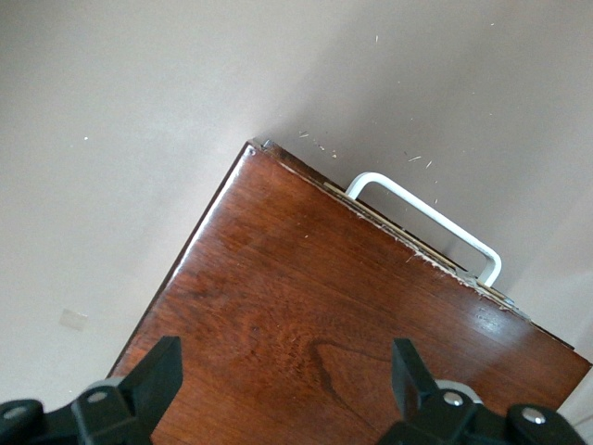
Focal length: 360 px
From the camera, how far is the point at 75,385 (cm)? -> About 47.6 centimetres.
Depth check: which is nearer the camera, the point at 426,86 or the point at 185,271? -> The point at 185,271.
Need the closer of the point at 426,263 and the point at 17,63 to the camera. -> The point at 426,263.
What distance separates the point at 17,63 from the point at 98,361 (cm)? -> About 36.5 centimetres.
Roughly how far is the point at 267,322 from the point at 426,86 in the actual scene (cm)? -> About 34.9 centimetres.
In this image, which is closer: the point at 267,322 or the point at 98,361? -> The point at 267,322.
